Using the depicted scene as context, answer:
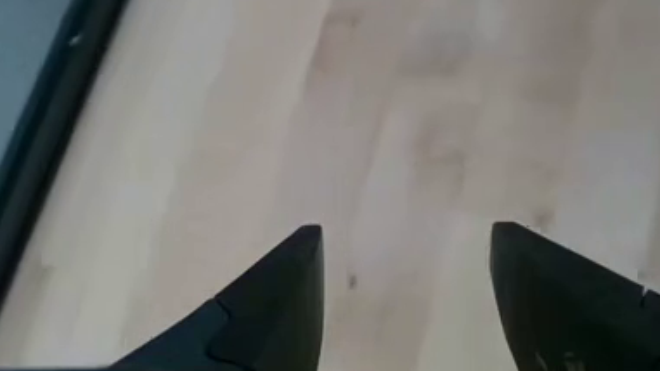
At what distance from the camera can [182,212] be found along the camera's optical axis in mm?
289

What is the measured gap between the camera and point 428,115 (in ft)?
0.936

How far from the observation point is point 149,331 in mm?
280

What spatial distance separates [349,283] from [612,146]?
148mm

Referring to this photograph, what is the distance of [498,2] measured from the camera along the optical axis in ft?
0.958

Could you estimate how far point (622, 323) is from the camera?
6.6cm

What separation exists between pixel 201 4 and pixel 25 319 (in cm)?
18.6

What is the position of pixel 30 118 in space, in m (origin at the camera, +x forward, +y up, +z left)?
(0.287, 0.034, 0.152)

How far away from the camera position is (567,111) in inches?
10.98

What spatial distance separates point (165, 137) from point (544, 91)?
198 mm

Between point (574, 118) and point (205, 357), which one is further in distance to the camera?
point (574, 118)

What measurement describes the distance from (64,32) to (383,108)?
0.566 ft

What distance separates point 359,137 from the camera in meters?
0.287

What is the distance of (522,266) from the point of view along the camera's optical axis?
0.290 ft

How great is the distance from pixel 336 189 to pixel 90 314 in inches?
5.33

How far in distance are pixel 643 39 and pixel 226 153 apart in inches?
8.89

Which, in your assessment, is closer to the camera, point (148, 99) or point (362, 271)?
point (362, 271)

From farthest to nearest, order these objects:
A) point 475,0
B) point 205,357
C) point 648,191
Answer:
point 475,0, point 648,191, point 205,357

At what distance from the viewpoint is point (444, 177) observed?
0.279 meters

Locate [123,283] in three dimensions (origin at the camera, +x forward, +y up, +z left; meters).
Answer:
(0.285, -0.048, 0.102)

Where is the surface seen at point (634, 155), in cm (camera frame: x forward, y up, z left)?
(27.2, 1.5, -15.2)

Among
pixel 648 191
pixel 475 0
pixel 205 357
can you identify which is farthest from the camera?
pixel 475 0
